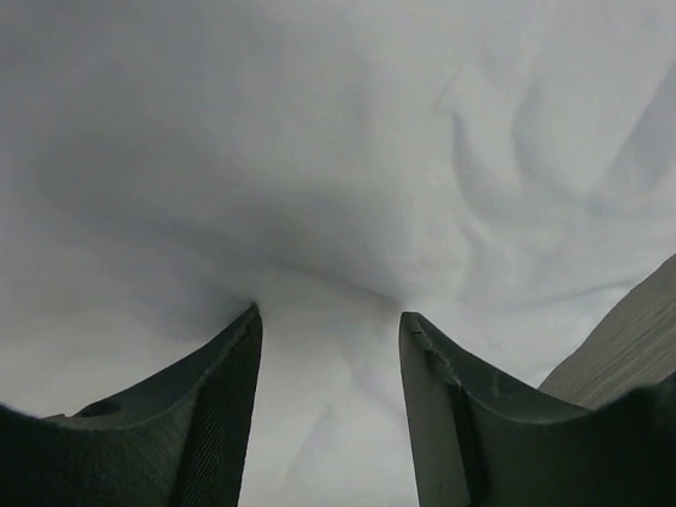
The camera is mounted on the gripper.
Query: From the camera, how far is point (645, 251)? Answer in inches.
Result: Roughly 6.3in from the viewpoint.
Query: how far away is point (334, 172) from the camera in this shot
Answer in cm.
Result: Point (334, 172) sits about 12.4cm away.
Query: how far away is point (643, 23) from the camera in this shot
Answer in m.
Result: That's 0.111m.
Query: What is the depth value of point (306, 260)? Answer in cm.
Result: The depth is 14.0cm.
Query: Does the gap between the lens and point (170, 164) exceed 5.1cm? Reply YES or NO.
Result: YES
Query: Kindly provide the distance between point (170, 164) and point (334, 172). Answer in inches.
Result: Approximately 1.6in.
